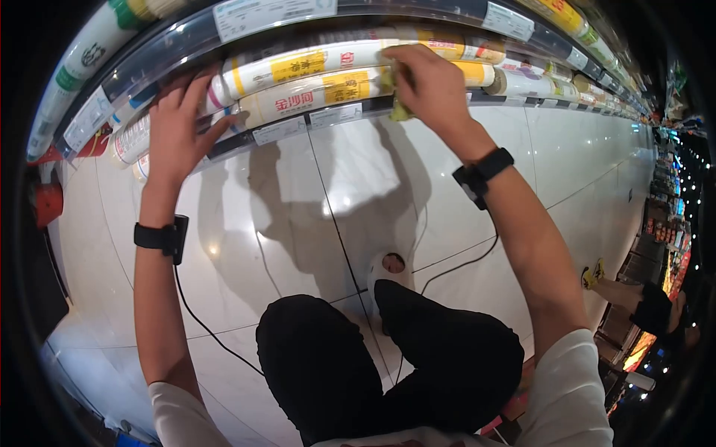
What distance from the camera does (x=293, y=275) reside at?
23.12 inches

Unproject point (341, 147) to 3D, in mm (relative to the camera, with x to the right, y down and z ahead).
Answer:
(-68, -199, 550)

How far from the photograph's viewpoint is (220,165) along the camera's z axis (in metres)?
0.472

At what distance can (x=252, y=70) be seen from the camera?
0.213 meters

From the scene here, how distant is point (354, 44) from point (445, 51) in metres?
0.164

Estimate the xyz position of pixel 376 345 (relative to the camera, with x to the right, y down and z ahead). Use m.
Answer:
(0.027, 0.408, 0.711)

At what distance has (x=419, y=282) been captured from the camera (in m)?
0.701

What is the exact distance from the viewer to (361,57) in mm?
251

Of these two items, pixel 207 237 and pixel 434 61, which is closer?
pixel 434 61

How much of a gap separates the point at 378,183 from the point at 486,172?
0.383 meters

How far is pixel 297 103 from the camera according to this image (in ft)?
0.963

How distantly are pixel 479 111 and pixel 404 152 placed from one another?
0.356 meters

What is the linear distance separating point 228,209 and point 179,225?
0.304 meters

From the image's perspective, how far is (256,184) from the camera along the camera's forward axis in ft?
1.686

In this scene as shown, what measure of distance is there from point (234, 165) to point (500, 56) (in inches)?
25.26

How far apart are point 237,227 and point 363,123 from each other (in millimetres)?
420

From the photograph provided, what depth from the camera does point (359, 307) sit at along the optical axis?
2.175ft

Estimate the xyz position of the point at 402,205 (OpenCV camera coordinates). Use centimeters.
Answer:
(9.1, -5.8, 62.2)

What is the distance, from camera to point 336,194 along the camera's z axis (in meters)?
0.572

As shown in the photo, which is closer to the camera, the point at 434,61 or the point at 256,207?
the point at 434,61
